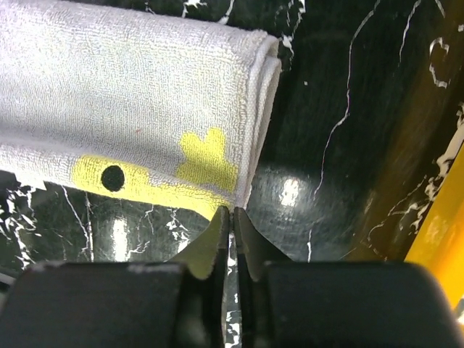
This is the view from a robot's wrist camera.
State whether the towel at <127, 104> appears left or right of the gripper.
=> left
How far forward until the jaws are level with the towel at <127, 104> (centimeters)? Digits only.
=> 6.3
